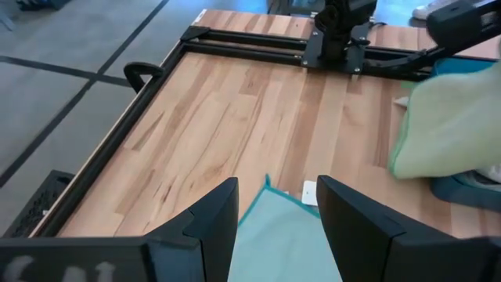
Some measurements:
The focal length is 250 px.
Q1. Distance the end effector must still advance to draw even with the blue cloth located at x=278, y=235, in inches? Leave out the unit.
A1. 8.3

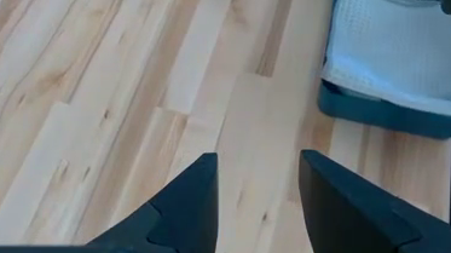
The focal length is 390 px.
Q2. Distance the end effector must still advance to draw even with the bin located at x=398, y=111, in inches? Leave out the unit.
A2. 12.3

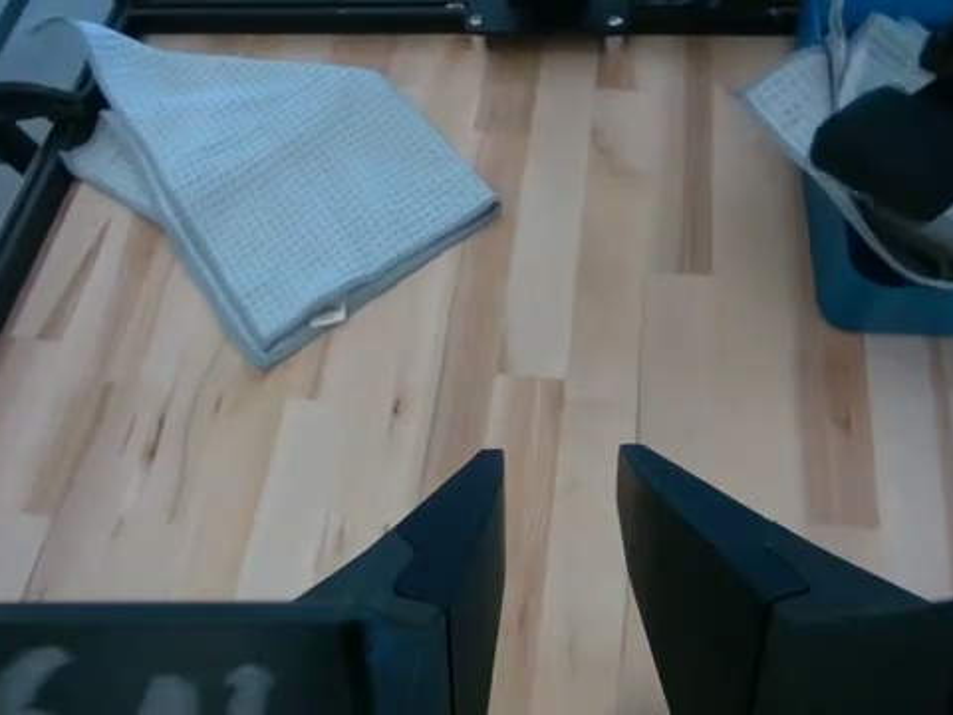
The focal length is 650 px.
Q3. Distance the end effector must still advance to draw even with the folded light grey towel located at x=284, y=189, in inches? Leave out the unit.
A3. 15.4

